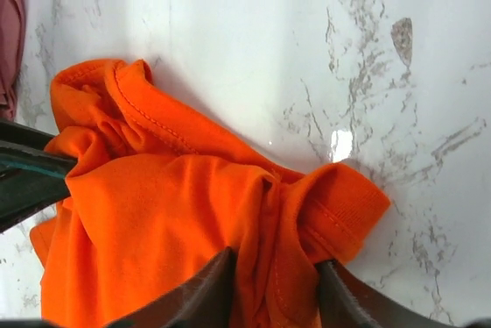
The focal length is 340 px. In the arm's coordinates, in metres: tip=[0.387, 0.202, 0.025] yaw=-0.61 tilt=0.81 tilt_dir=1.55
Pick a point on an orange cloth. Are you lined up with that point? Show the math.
Orange cloth: at (168, 188)
Where the gripper would land if lowered straight down: (274, 259)
Gap right in the image ≈ -0.048 m
Gap up in the image ≈ 0.029 m
Image right, in the arm's axes = (cos(yaw), sin(yaw)) = (cos(-0.61), sin(-0.61)) = (0.820, -0.573)
Image up, in the arm's axes = (-sin(yaw), cos(yaw)) = (0.573, 0.820)
Move = gap right * image right + gap up * image up = -0.048 * (0.820, -0.573) + 0.029 * (0.573, 0.820) = (-0.023, 0.051) m
New position = tip + move = (0.387, 0.202) + (-0.023, 0.051) = (0.364, 0.253) m
Length of the move = sqrt((-0.023)^2 + 0.051^2) = 0.056 m
Lined up (within 0.02 m)? 0.056 >= 0.02, so no
